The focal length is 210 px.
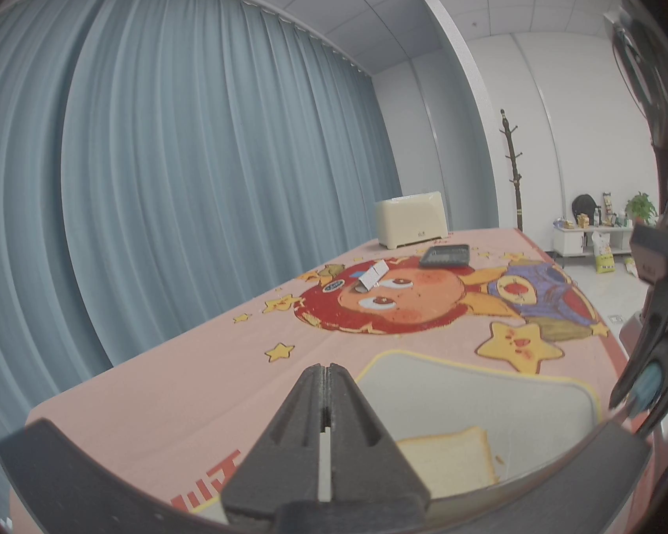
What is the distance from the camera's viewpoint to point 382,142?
2.35m

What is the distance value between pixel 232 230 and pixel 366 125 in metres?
2.06

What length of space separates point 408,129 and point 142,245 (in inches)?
120.63

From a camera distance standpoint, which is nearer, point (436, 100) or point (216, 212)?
point (216, 212)

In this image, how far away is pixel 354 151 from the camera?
1.82 metres

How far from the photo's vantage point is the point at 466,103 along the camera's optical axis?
180.4cm

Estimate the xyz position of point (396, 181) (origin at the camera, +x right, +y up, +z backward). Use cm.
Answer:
(84.7, 114.5, -258.4)

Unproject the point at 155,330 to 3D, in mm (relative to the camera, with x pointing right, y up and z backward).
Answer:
(-669, -246, -590)

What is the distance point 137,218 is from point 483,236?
123.5 cm

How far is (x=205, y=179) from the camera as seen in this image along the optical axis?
2.568ft

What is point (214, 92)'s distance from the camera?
0.77 meters

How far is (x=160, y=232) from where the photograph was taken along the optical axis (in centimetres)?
65.8

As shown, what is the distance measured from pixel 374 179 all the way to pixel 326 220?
102.3 cm

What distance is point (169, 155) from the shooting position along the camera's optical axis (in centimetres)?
64.9

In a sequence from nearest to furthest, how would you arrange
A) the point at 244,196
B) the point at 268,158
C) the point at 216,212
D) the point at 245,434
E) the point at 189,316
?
the point at 245,434
the point at 189,316
the point at 216,212
the point at 244,196
the point at 268,158

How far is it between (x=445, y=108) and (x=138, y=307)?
3.33 meters

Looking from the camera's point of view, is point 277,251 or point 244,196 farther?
point 277,251

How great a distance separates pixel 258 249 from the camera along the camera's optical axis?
3.298ft

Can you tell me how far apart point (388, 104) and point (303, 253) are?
103.24 inches

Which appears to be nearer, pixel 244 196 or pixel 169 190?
pixel 169 190

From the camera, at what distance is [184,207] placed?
72.3 centimetres

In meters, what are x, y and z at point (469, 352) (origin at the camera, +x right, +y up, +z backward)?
(0.130, -0.081, -0.169)

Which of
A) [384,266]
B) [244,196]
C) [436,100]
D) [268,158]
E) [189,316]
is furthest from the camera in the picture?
[436,100]
